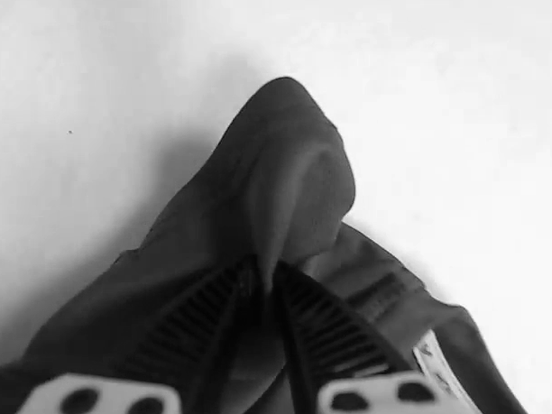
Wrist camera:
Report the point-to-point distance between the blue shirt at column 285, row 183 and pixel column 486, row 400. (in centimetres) ~11.6 cm
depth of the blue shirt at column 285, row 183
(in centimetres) ~13.1 cm
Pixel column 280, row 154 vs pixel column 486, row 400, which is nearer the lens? pixel column 280, row 154
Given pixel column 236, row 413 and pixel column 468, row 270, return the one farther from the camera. pixel column 468, row 270
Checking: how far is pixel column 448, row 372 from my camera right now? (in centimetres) ~15.7 cm
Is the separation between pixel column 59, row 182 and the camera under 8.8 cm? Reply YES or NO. NO
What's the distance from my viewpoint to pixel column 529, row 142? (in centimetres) ~18.4 cm
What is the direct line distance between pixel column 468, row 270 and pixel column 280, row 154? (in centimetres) ~10.1 cm
